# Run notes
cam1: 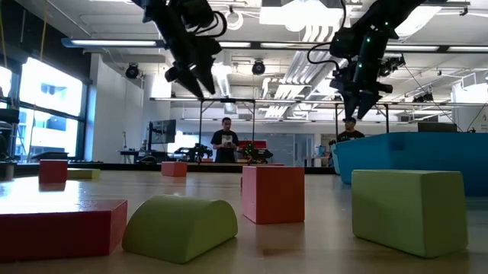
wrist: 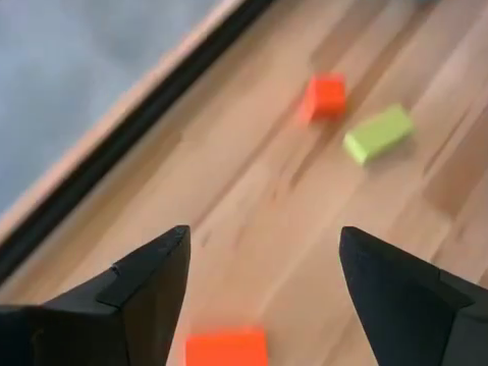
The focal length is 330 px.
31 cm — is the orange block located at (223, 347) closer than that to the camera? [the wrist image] yes
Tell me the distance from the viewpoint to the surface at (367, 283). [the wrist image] approximately 8.9 cm
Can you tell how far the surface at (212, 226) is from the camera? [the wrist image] approximately 29.2 cm
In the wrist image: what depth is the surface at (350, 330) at approximately 27.5 cm
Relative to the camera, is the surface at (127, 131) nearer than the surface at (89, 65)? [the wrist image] yes
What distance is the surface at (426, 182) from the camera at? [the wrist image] approximately 30.9 cm
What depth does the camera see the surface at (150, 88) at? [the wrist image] approximately 31.0 cm
